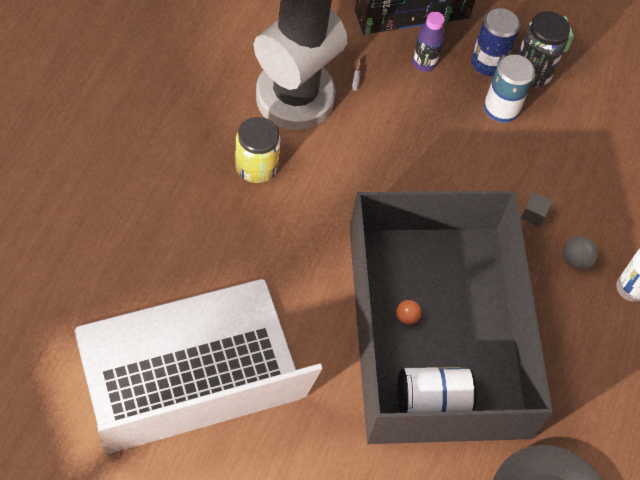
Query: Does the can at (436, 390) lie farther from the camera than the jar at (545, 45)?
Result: nope
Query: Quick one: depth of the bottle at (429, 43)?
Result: Judging by eye, the bottle at (429, 43) is 200 centimetres from the camera.
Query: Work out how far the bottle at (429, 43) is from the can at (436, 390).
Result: As the crow flies, the bottle at (429, 43) to the can at (436, 390) is 66 centimetres.
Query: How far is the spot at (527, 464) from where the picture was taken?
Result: Measured from the camera, the spot at (527, 464) is 171 centimetres away.
